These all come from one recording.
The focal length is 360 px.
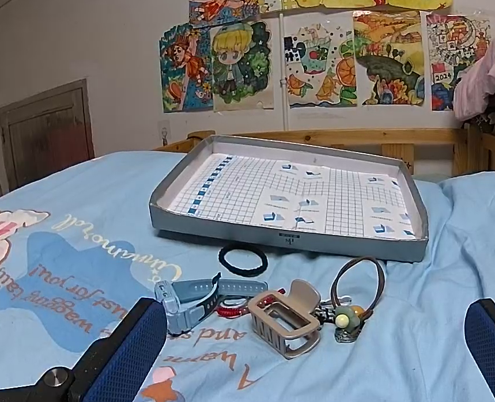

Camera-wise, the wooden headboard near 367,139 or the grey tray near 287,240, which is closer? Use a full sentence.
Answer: Comparing how far the wooden headboard near 367,139 and the grey tray near 287,240 are from the camera, the nearer is the grey tray.
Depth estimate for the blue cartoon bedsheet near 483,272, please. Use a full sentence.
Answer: Measured from the camera, the blue cartoon bedsheet near 483,272 is 28.2 centimetres away.
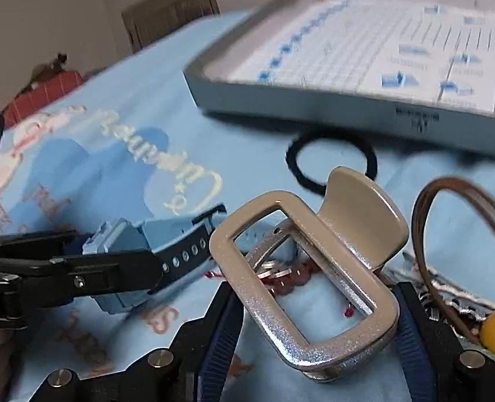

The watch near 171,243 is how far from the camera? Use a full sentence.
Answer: The camera is separated from the watch near 171,243 by 16.3 centimetres.
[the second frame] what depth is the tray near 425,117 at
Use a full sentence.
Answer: The range from the camera to the tray near 425,117 is 16.4 centimetres.
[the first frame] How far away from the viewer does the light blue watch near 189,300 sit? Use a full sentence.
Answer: The light blue watch near 189,300 appears at a camera distance of 32.5 centimetres.
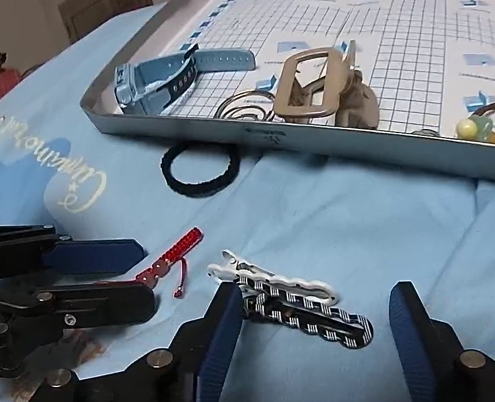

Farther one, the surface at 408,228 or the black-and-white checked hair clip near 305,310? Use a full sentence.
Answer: Of the two, the surface at 408,228 and the black-and-white checked hair clip near 305,310, the farther is the surface at 408,228.
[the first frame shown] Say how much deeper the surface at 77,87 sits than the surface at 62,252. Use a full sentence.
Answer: The distance from the camera to the surface at 77,87 minus the distance to the surface at 62,252 comes out to 124.2 centimetres.
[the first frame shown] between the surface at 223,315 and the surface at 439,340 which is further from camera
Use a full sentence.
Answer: Between the surface at 223,315 and the surface at 439,340, the object deeper in the scene is the surface at 223,315.
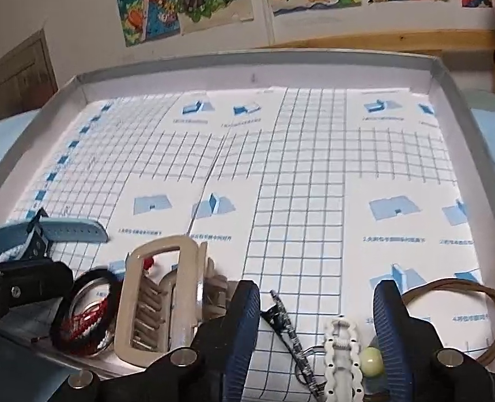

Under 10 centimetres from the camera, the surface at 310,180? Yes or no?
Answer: no
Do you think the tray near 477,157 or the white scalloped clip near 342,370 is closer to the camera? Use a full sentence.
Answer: In the depth comparison of the tray near 477,157 and the white scalloped clip near 342,370, the closer one is the white scalloped clip.
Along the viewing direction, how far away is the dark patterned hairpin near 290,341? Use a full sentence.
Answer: The dark patterned hairpin near 290,341 appears at a camera distance of 14.0 centimetres.
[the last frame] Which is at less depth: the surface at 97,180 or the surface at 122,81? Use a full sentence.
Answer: Between the surface at 97,180 and the surface at 122,81, the one more in the foreground is the surface at 97,180.
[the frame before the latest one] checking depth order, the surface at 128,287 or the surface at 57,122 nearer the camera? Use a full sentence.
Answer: In the depth comparison of the surface at 128,287 and the surface at 57,122, the closer one is the surface at 128,287.
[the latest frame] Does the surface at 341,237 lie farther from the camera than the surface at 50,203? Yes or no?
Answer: no
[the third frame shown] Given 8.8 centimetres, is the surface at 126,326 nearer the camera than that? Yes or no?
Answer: no
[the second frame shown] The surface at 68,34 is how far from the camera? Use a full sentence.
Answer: The z-distance from the camera to the surface at 68,34 is 196.3 centimetres.
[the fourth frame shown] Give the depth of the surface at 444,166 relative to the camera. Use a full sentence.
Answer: From the lens, the surface at 444,166 is about 19.5 centimetres away.
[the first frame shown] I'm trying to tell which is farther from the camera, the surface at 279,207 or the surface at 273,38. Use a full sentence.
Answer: Looking at the surface at 279,207 and the surface at 273,38, the one further back is the surface at 273,38.
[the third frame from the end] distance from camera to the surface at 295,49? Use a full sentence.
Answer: The surface at 295,49 sits 30.0 centimetres from the camera.
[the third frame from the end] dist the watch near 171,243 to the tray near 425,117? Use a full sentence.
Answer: distance from the watch near 171,243 to the tray near 425,117 is roughly 14.2 centimetres
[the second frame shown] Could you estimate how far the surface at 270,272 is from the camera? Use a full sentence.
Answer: The camera depth at the surface at 270,272 is 13.5 centimetres.
